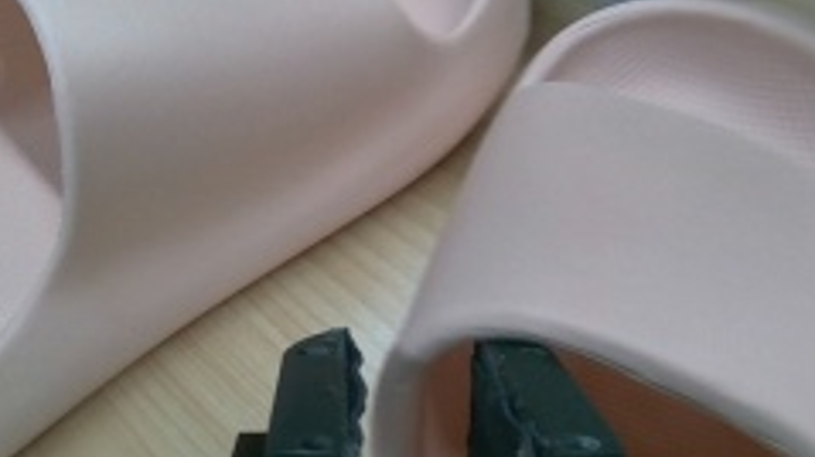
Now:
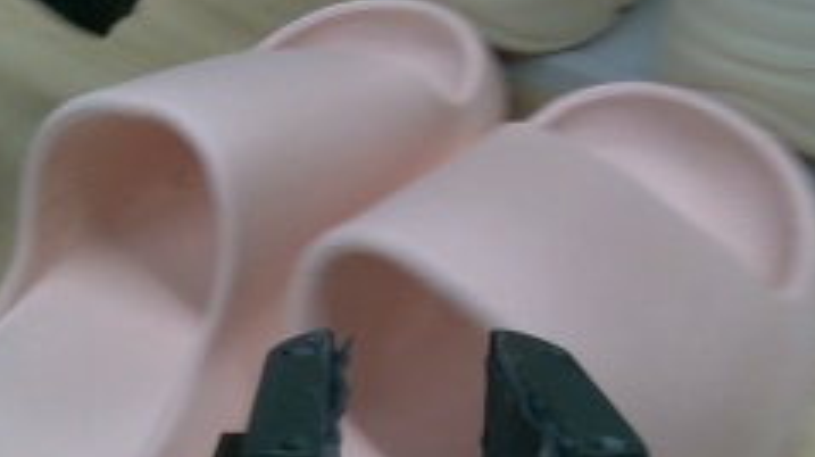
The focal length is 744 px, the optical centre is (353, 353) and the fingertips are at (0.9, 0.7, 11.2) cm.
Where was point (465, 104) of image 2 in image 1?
[457, 41]
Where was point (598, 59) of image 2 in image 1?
out of view
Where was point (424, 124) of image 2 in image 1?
[379, 58]
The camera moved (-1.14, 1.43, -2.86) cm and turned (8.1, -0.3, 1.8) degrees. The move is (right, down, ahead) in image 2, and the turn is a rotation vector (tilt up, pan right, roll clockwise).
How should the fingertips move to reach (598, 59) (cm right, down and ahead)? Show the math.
Same point in image 1: out of view, so can't triangulate
Depth ≈ 26.2 cm
Right of the camera = (x - centre x) × depth / focal length = (598 - 353) × 26.2 / 744 = 8.6 cm
Down from the camera = (y - centre y) × depth / focal length = (59 - 353) × 26.2 / 744 = -10.4 cm
From the fingertips = (right, down, depth) - fingertips = (8.6, -10.4, 26.2) - (0.9, 0.7, 11.2) = (7.7, -11.1, 15.0) cm
Between the fingers? no
